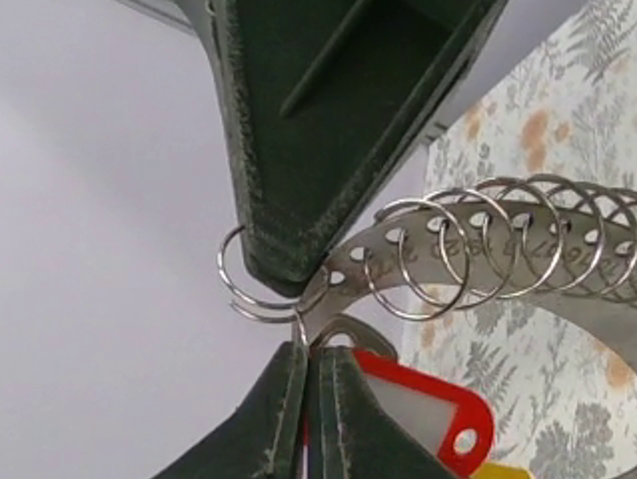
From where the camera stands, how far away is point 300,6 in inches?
6.77

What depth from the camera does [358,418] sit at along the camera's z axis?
103 millimetres

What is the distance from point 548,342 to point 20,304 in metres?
0.500

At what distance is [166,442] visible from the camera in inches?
30.34

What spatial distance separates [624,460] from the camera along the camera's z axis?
1.687 feet

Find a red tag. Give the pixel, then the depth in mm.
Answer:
[424, 408], 156 mm

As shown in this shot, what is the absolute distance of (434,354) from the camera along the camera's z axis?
0.819m

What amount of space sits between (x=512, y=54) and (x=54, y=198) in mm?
547

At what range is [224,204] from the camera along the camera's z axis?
2.982 ft

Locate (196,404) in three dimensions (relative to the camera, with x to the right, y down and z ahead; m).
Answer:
(-0.126, 0.171, 0.800)

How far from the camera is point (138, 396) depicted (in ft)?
2.552

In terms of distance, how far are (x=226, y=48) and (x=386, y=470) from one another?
0.106m

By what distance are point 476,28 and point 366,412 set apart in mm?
93

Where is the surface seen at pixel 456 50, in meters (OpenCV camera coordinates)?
(0.029, -0.039, 0.163)

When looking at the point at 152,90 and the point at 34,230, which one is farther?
the point at 152,90

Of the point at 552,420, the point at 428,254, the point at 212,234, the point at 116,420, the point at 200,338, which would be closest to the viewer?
the point at 428,254

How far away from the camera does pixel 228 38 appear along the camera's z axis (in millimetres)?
164

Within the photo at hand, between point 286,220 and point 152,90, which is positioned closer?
point 286,220
